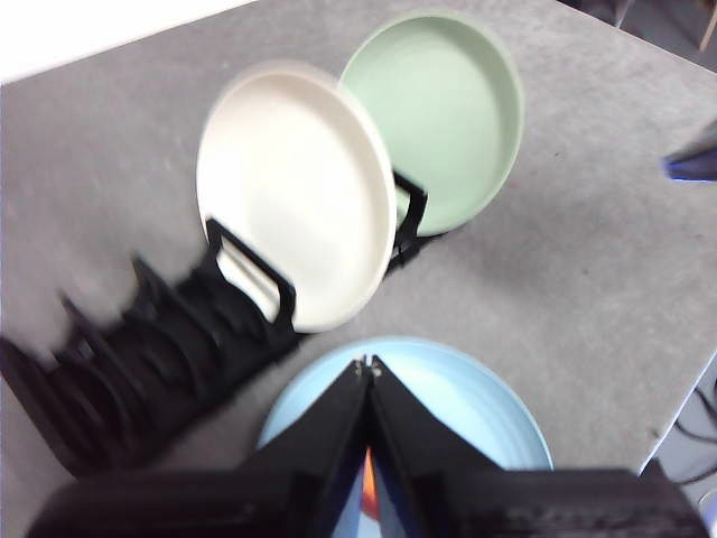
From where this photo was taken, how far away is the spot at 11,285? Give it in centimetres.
45.0 centimetres
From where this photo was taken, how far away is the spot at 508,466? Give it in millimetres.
369 millimetres
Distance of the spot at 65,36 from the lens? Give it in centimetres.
66.5 centimetres
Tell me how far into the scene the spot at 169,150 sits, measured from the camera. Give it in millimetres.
578 millimetres
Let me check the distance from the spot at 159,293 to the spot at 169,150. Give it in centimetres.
23.2 centimetres
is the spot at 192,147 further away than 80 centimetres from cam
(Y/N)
N
